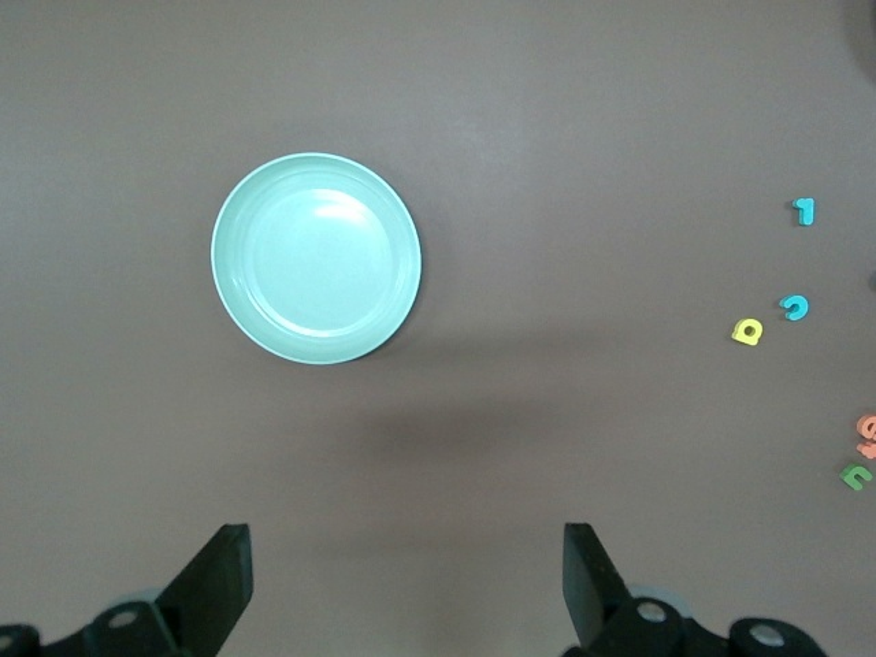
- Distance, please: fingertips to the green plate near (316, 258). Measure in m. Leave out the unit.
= 0.393
